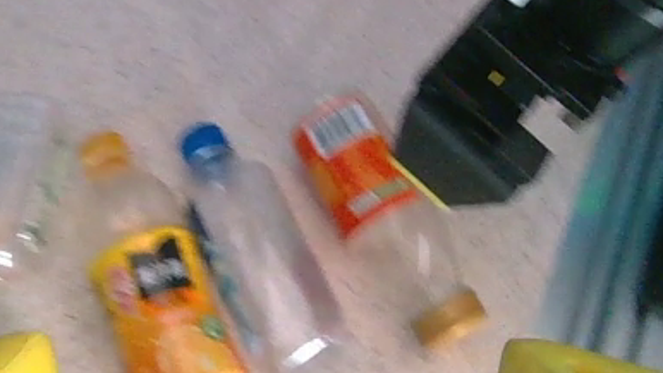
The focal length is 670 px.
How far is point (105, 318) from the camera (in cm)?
38.5
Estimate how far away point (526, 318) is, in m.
0.394
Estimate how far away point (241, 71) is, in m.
0.494
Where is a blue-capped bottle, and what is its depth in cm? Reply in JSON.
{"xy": [273, 291], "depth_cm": 35.1}
